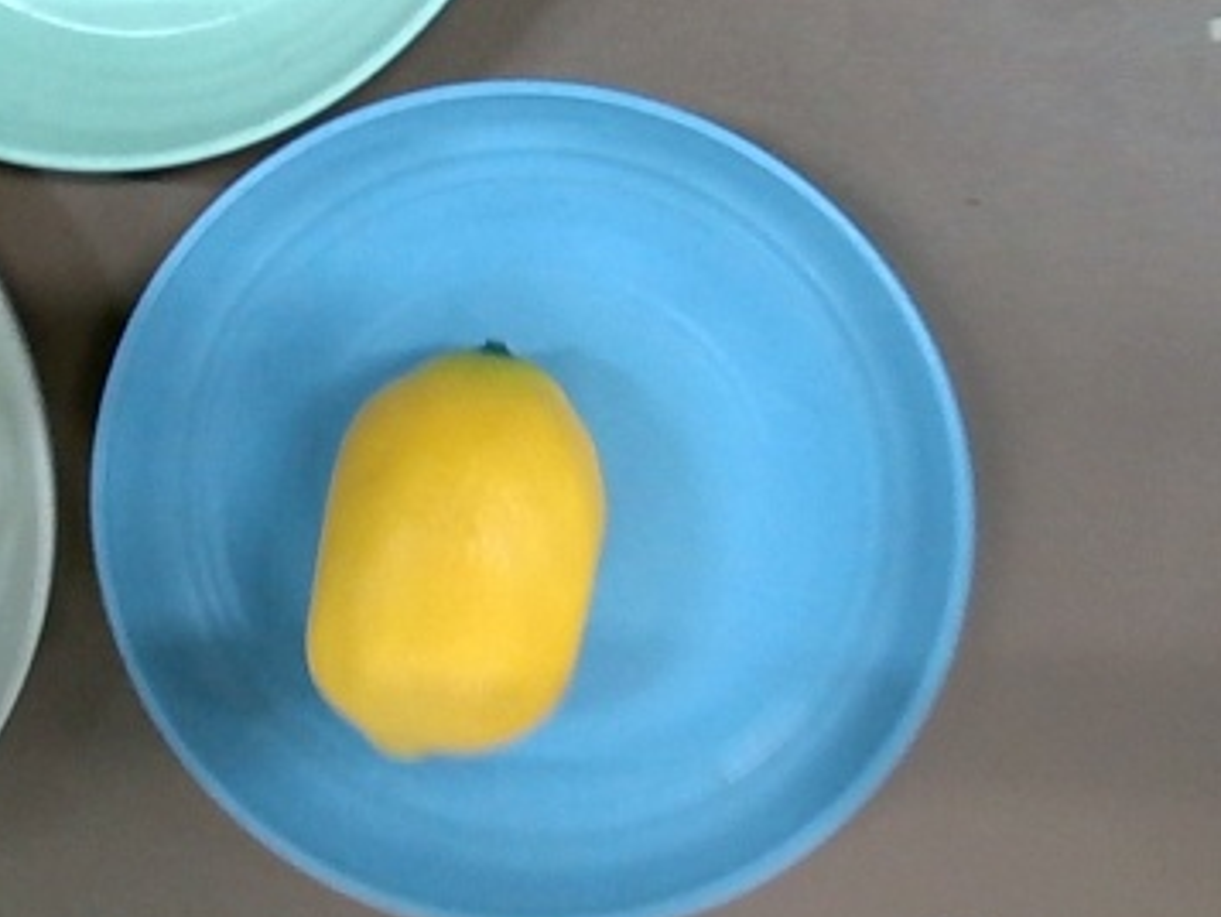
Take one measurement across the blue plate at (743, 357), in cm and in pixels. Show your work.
True span ≈ 19.6 cm
Opposite edges: (94, 509), (973, 509)
Apparent span = 973 - 94 = 879 px
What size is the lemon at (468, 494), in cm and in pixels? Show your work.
True span ≈ 8.6 cm
Opposite edges: (425, 755), (494, 343)
Apparent span = √((494 - 425)² + (755 - 343)²) = 418 px
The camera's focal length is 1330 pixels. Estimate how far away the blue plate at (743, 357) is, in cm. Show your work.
Depth = focal length · true span / apparent span = 1330 · 19.6 / 879 = 29.7 cm
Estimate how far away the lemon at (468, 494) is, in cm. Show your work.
Depth = focal length · true span / apparent span = 1330 · 8.6 / 418 = 27.4 cm
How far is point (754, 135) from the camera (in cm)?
30.0
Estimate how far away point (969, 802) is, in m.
0.34
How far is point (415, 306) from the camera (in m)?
0.30
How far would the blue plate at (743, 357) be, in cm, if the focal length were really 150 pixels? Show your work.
Depth = focal length · true span / apparent span = 150 · 19.6 / 879 = 3.3 cm
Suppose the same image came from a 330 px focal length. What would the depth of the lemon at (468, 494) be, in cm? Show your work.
Depth = focal length · true span / apparent span = 330 · 8.6 / 418 = 6.8 cm
